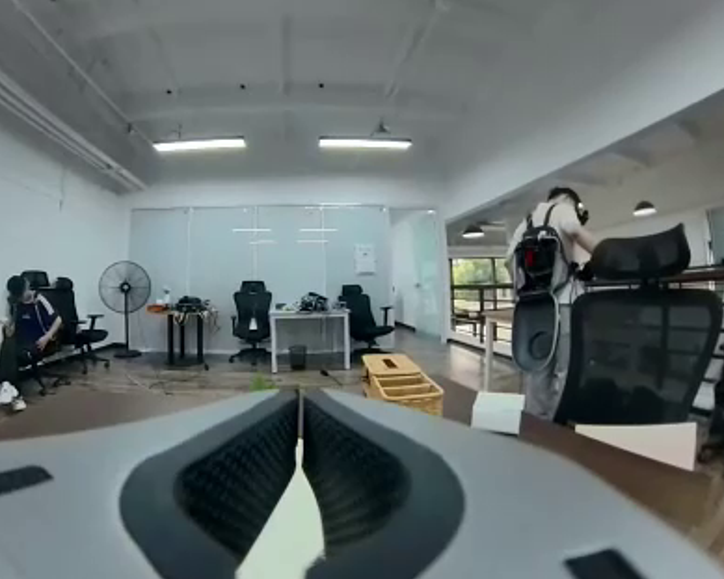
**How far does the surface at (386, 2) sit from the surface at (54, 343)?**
About 4.9 m, straight-line.

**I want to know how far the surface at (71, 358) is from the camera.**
Roughly 2.5 m.

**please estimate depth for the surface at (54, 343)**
1.8 m.

